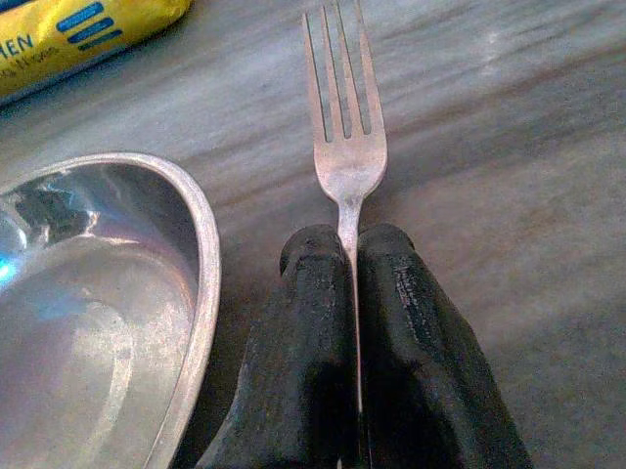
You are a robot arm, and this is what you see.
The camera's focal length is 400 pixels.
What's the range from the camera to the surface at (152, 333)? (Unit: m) Close to 0.122 meters.
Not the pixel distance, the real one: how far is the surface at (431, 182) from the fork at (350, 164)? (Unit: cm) 2.6 centimeters
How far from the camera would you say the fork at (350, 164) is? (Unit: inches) Maybe 5.1 inches.
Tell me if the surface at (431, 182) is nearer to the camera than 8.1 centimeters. No.
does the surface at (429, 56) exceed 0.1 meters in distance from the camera Yes.
